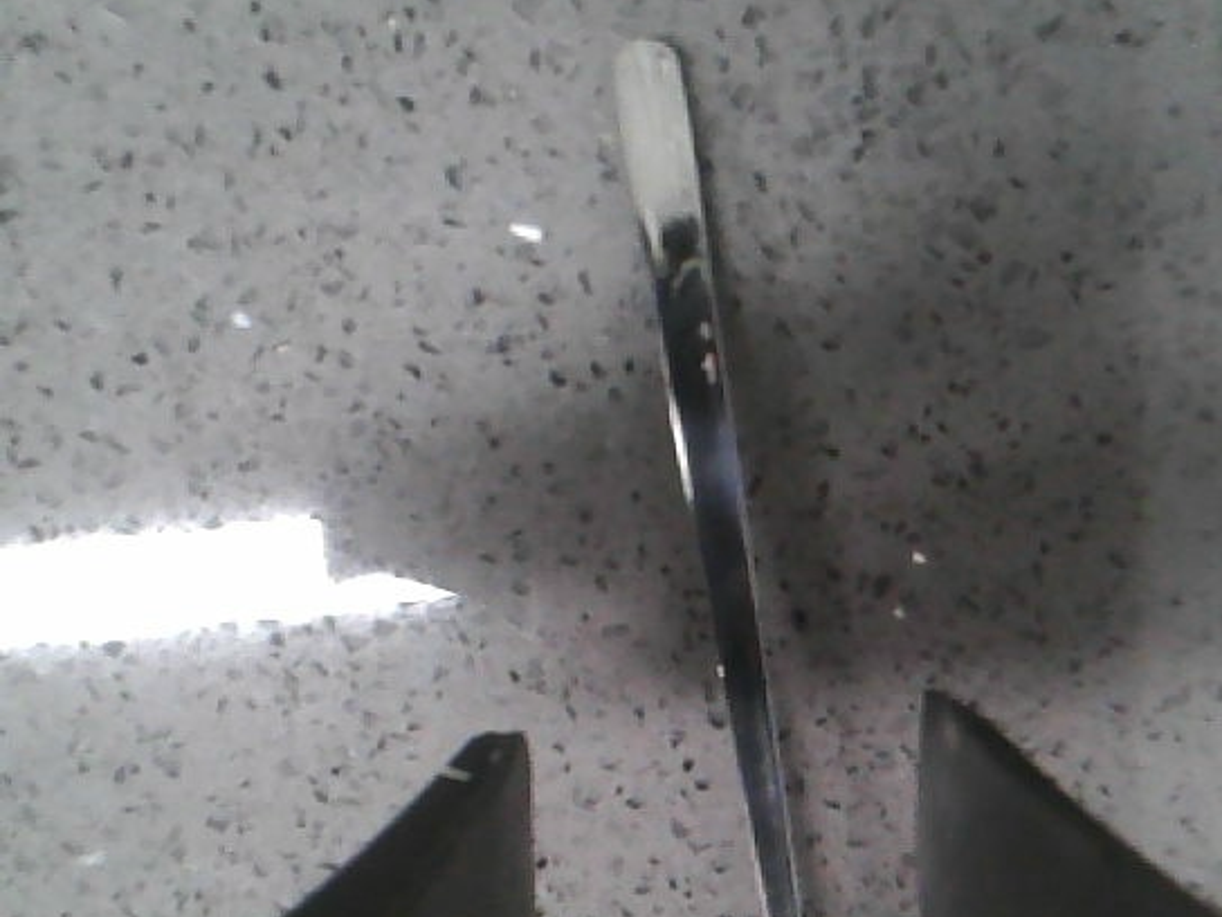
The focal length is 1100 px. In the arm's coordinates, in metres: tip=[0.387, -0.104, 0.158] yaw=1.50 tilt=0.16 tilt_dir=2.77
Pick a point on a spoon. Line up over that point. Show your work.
Spoon: pixel (657, 133)
Going straight down, the gripper lands at: (721, 667)
Gap right in the image: about -0.006 m
Gap up in the image: about 0.073 m
Image right, in the arm's axes = (cos(yaw), sin(yaw)) = (cos(1.50), sin(1.50)) = (0.071, 0.997)
Image up, in the arm's axes = (-sin(yaw), cos(yaw)) = (-0.997, 0.071)
Move = gap right * image right + gap up * image up = -0.006 * (0.071, 0.997) + 0.073 * (-0.997, 0.071) = (-0.073, -0.001) m
Goal = tip + move = (0.387, -0.104) + (-0.073, -0.001) = (0.314, -0.105) m
Distance to move = sqrt((-0.073)^2 + (-0.001)^2) = 0.073 m
Lined up before moving (within 0.02 m)? 0.073 >= 0.02, so no
